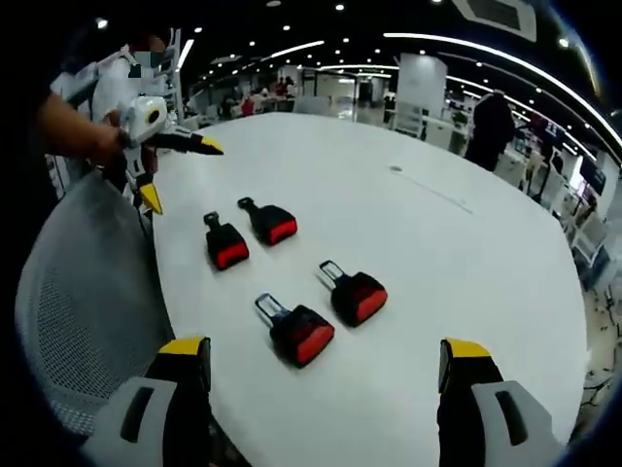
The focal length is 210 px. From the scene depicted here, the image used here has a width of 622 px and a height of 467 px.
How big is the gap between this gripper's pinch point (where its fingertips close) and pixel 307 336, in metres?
0.061

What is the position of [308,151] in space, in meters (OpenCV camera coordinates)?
(-0.031, -0.291, 0.622)

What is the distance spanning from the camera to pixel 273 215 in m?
0.310

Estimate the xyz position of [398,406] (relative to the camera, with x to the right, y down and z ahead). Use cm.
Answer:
(7.9, 16.2, 14.3)

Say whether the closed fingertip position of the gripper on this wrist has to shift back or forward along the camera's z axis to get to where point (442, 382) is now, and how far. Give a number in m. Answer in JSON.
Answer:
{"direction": "back", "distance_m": 0.058}

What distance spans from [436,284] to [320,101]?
1683mm

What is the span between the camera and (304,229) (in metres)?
0.335

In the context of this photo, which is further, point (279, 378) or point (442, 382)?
point (279, 378)

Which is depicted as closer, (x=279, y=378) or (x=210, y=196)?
(x=279, y=378)

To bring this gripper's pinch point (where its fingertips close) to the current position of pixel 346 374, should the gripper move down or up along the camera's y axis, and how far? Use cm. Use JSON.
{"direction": "down", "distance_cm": 7.0}

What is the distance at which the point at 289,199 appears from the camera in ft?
1.321

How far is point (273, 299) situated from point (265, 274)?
4.0 cm

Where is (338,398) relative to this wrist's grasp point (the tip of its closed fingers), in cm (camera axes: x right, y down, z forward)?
(1.5, 8.8, 2.9)

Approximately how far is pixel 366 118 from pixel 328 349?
15.257 feet

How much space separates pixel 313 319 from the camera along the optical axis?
19.2cm

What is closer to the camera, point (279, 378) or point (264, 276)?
point (279, 378)

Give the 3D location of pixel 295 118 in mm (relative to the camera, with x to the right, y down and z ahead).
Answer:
(-146, -804, 1172)

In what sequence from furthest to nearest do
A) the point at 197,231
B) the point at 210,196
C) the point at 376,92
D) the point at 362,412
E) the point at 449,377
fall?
the point at 376,92
the point at 210,196
the point at 197,231
the point at 362,412
the point at 449,377

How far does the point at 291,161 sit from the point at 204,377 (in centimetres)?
57.4

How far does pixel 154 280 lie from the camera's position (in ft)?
0.847

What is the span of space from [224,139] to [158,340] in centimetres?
94.2

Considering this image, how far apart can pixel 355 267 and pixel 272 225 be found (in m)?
0.132

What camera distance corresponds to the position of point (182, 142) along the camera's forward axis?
264mm

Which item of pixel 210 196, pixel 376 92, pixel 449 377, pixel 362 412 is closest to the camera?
pixel 449 377

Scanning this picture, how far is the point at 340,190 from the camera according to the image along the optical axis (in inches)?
17.02

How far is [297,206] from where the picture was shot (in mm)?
383

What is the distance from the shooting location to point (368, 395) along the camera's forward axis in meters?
0.155
